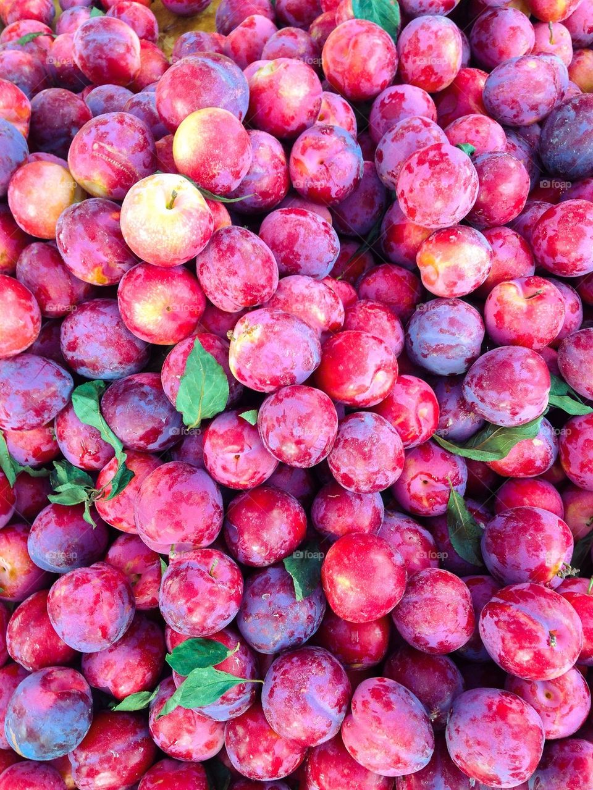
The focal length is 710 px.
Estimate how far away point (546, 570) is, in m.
0.373
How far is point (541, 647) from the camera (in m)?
0.336
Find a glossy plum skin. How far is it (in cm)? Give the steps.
Pixel: (300, 702)
Edge pixels: (302, 745), (309, 647)
Size in pixels = sqrt((309 - 302)^2 + (745 - 647)^2) = 98 px
Physical size ≈ 4.7 cm
Depth = focal length * physical size / size in pixels = 710 * 4.7 / 98 = 34.1 cm
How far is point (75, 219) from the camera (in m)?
0.375
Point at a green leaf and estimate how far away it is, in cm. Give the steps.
Pixel: (99, 422)
Edge pixels: (83, 384), (124, 487)
Size in pixels = sqrt((124 - 83)^2 + (487 - 384)^2) = 111 px
Physical size ≈ 6.0 cm
Depth = focal length * physical size / size in pixels = 710 * 6.0 / 111 = 38.4 cm
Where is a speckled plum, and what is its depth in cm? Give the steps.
Pixel: (531, 632)
Edge pixels: (485, 605), (576, 659)
Size in pixels = sqrt((576 - 485)^2 + (659 - 605)^2) = 106 px
Physical size ≈ 5.1 cm
Depth = focal length * physical size / size in pixels = 710 * 5.1 / 106 = 34.2 cm
